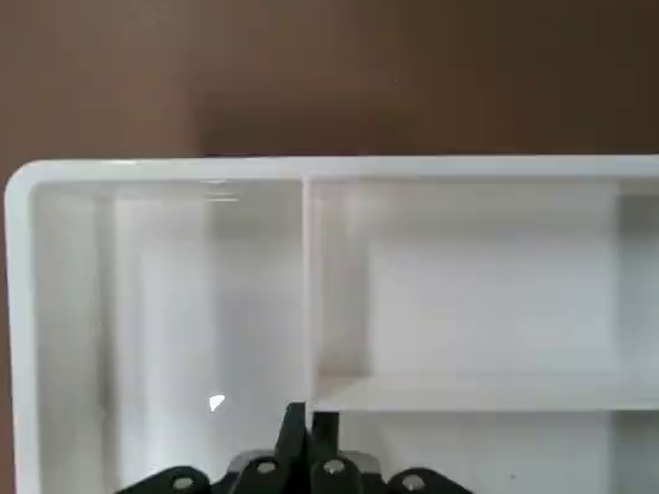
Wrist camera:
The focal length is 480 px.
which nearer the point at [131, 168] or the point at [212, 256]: The point at [131, 168].
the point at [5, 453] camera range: 25.6 cm.
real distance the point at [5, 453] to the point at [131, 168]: 21.9 cm.
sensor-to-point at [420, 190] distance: 16.1 cm.
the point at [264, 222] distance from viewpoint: 16.8 cm.
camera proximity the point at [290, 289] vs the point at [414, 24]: The point at [290, 289].
